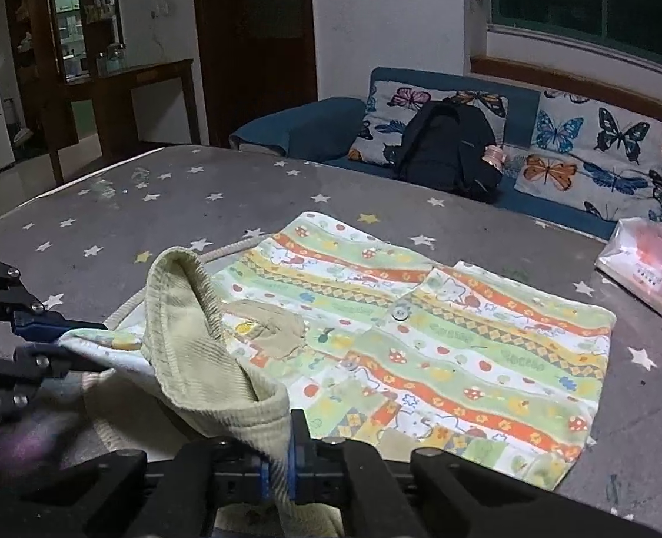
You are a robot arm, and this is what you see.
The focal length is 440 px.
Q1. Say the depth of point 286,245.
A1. 0.420 metres

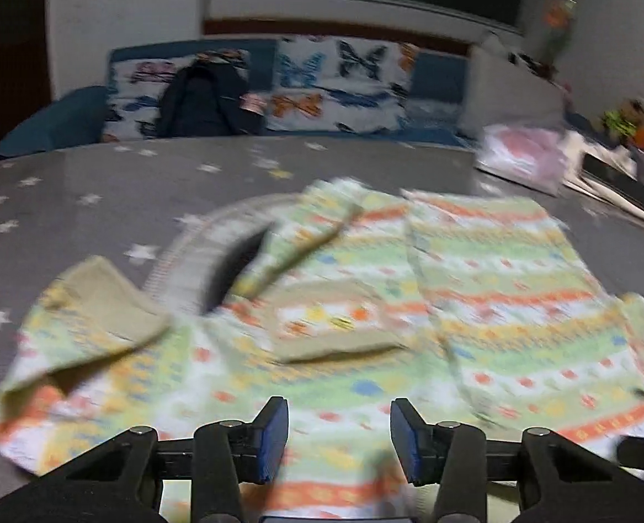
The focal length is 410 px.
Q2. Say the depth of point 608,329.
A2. 0.246 metres

